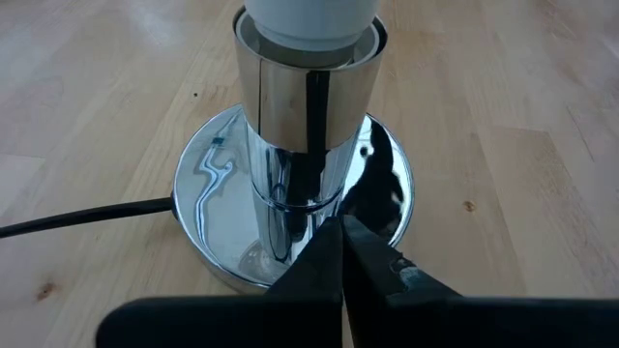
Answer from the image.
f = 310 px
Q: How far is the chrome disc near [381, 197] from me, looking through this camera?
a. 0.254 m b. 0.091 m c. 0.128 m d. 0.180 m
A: c. 0.128 m
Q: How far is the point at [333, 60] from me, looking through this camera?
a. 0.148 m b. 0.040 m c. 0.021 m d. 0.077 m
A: d. 0.077 m
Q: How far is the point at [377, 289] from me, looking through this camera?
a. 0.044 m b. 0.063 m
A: b. 0.063 m
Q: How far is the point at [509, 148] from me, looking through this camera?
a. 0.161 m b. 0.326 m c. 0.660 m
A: a. 0.161 m
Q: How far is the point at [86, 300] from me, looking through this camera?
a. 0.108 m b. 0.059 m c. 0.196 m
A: a. 0.108 m
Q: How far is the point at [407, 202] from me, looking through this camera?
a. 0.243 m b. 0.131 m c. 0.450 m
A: b. 0.131 m
